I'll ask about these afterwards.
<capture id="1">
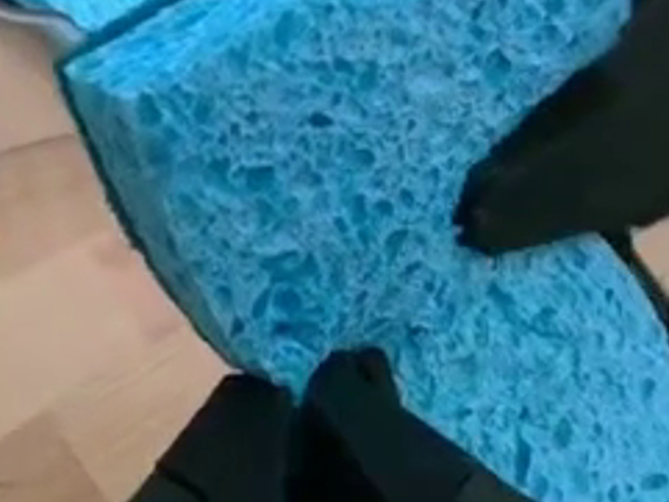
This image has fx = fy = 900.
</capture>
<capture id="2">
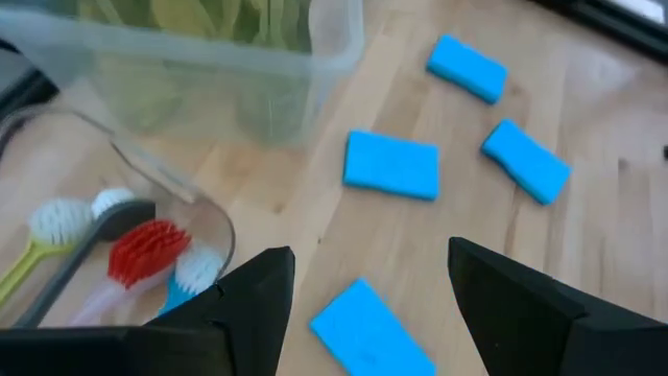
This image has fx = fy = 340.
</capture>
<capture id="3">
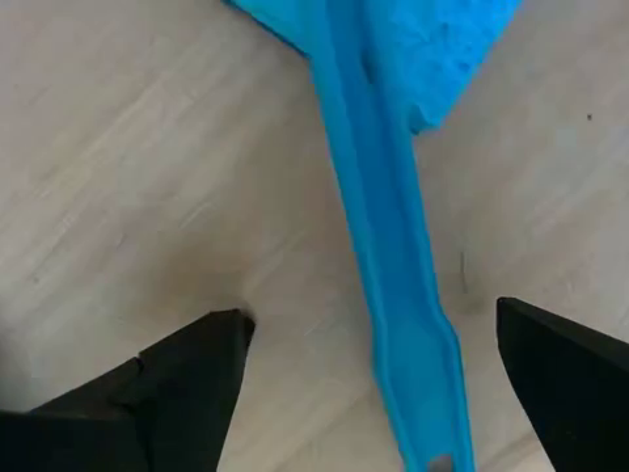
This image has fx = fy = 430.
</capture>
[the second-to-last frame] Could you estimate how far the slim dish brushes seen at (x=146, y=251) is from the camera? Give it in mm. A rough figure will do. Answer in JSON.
{"result_mm": 241}
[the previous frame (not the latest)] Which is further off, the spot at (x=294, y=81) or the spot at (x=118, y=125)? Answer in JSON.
{"result": "spot at (x=118, y=125)"}
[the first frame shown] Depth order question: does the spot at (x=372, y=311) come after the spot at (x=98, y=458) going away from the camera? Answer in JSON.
{"result": false}
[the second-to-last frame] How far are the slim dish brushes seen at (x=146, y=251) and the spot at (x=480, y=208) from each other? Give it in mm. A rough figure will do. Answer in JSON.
{"result_mm": 334}
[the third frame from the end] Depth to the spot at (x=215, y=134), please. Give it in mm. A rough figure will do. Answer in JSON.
{"result_mm": 87}
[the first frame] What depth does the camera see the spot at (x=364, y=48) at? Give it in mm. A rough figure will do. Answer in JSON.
{"result_mm": 93}
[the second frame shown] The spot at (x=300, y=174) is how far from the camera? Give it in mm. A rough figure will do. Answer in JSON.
{"result_mm": 356}
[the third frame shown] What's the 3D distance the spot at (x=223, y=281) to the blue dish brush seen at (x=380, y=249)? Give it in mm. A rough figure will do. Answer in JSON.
{"result_mm": 37}
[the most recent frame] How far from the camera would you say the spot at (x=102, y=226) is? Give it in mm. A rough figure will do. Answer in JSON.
{"result_mm": 92}
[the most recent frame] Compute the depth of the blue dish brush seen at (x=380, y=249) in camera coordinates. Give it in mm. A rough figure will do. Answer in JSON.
{"result_mm": 94}
